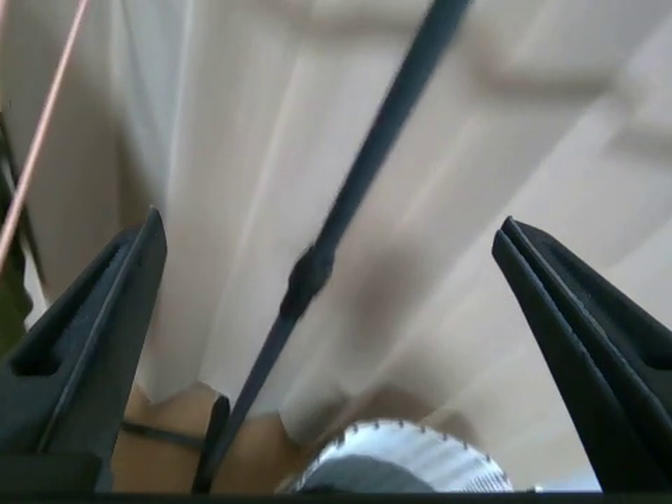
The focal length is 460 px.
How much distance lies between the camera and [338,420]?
1.016m

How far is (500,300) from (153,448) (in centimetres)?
76.5

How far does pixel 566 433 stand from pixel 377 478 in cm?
35.9

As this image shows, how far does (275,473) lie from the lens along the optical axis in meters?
1.074

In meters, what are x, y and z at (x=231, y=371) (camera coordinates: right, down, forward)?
(-0.234, 0.266, 0.996)

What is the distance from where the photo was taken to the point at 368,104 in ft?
1.626

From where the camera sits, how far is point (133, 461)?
3.007ft

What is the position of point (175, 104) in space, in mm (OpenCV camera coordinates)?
(-188, -173, 516)

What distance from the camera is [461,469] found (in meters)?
0.760

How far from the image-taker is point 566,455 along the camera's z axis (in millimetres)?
940

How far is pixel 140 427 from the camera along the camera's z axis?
3.120 ft

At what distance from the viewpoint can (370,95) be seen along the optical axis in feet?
1.603

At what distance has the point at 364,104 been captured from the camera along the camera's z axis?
0.496 m

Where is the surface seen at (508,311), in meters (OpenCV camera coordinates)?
(0.251, 0.087, 0.688)
